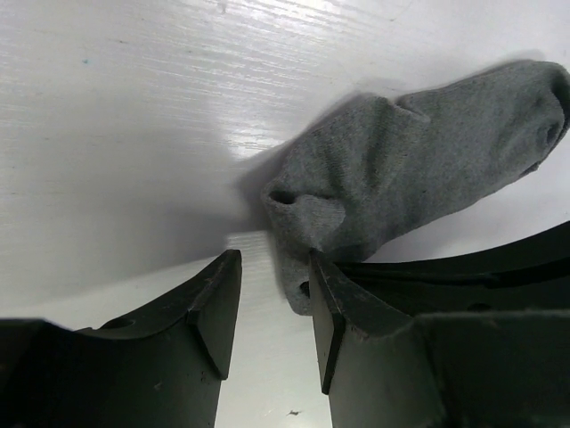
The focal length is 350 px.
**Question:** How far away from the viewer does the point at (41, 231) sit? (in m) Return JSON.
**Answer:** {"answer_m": 0.12}

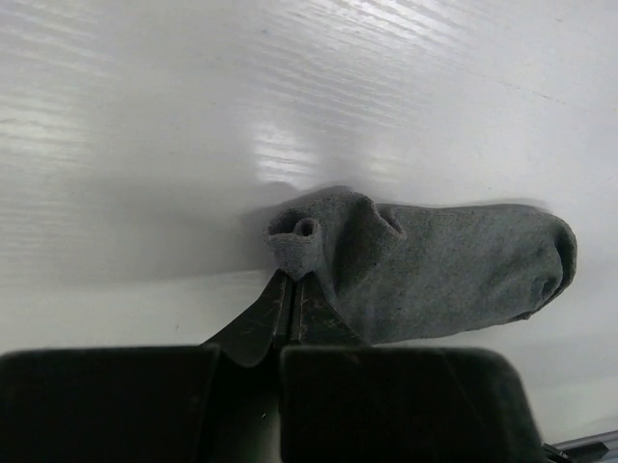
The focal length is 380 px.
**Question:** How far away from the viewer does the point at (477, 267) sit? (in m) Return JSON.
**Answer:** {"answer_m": 0.19}

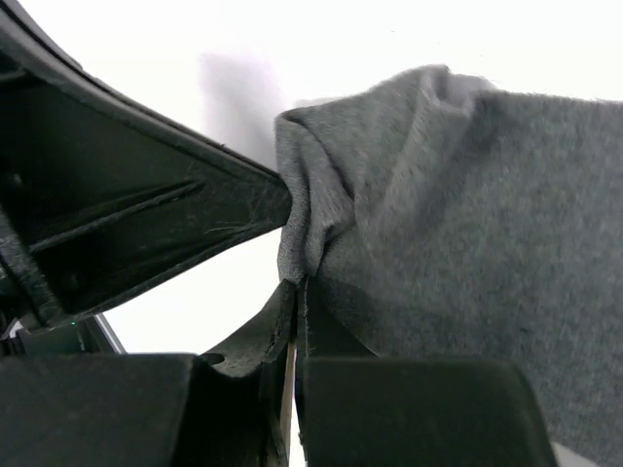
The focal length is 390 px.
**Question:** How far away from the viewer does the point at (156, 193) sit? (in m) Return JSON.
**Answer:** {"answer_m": 0.11}

